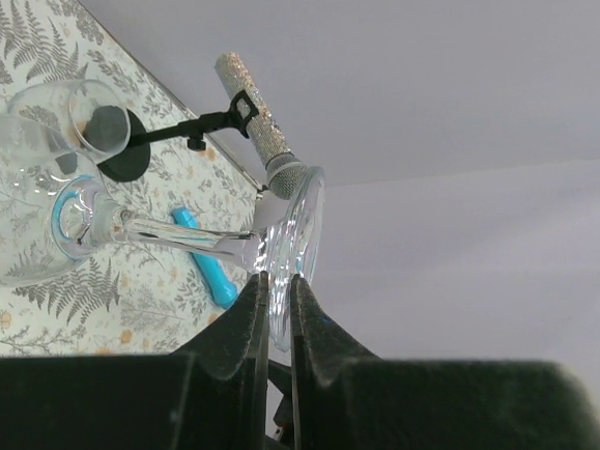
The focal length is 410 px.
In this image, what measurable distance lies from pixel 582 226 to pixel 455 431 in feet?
3.018

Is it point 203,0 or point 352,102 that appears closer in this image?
point 203,0

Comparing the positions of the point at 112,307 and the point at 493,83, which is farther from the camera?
the point at 493,83

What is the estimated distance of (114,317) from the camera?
0.567 metres

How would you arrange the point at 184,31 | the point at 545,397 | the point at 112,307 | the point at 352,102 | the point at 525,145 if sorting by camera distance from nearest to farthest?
the point at 545,397 → the point at 112,307 → the point at 184,31 → the point at 352,102 → the point at 525,145

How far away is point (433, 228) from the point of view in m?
0.905

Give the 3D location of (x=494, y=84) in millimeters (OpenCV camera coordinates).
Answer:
(322, -232, 687)

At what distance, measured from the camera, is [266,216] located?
1086 mm

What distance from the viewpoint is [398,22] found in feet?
1.968

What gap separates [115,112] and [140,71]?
0.128 meters

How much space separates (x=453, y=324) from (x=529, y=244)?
218 millimetres

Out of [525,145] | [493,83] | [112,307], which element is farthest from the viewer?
[525,145]

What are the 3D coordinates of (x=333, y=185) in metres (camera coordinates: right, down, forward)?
(0.084, -0.101, 1.045)

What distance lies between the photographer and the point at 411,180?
3.210 feet

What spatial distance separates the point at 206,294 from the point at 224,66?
43.5 cm

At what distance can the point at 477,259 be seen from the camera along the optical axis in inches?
32.89

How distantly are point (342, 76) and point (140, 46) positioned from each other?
34.2cm

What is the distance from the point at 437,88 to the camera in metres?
0.711

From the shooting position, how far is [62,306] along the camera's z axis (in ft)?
1.611

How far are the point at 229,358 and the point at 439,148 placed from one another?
0.865 meters

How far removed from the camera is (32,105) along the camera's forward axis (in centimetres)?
47.9

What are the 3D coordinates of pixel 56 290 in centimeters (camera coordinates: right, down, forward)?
(-30.1, 8.1, 48.5)

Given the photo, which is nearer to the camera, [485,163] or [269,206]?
[485,163]
